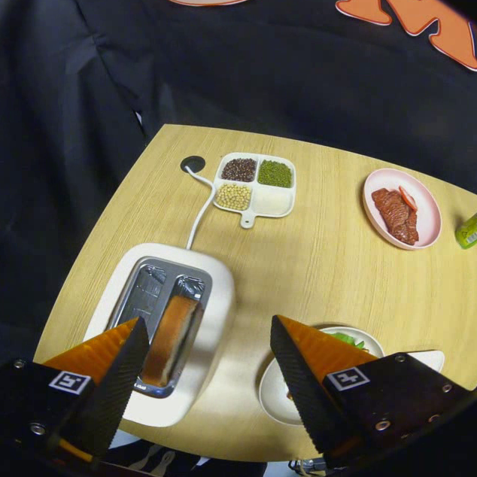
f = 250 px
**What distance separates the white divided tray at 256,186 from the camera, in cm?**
roughly 47.0 centimetres

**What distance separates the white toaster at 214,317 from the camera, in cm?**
roughly 20.7 centimetres

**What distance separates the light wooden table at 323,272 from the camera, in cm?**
roughly 37.7 centimetres

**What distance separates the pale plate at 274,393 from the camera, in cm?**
roughly 26.3 centimetres

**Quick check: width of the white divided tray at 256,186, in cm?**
roughly 16.3 centimetres

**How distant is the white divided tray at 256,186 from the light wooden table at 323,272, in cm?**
roughly 22.5 centimetres

